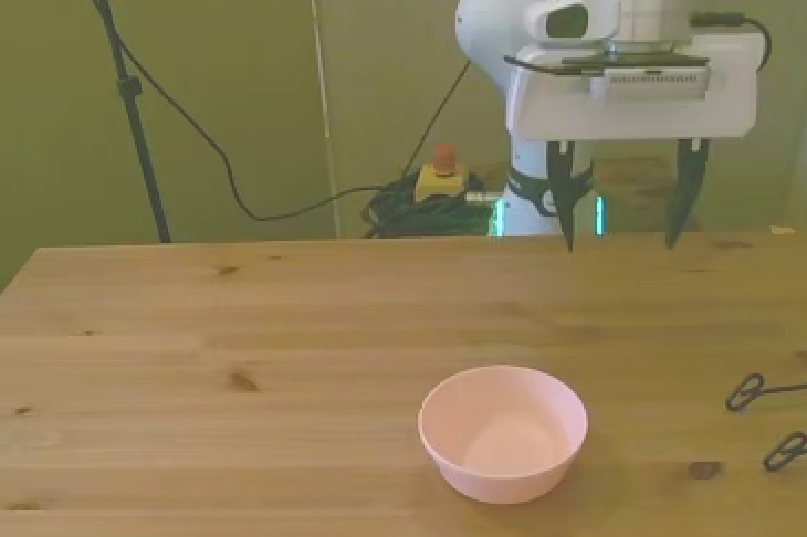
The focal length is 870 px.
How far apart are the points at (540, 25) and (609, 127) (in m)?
0.100
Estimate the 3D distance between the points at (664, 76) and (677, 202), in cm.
10.6
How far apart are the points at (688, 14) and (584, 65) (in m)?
0.083
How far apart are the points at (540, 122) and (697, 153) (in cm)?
13.2
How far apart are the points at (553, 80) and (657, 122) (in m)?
0.090
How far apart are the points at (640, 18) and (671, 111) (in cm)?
8.5
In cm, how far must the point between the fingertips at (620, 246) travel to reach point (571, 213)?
5.8
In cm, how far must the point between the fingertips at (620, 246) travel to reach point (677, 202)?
6.1
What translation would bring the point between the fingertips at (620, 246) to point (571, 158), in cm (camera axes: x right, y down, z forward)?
-4.9, -6.9, -4.2
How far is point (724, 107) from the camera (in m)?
0.687
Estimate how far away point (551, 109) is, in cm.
68.9
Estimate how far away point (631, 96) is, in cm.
68.5
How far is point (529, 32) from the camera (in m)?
0.658
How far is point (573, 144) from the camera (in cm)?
70.7
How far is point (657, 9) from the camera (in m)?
0.634
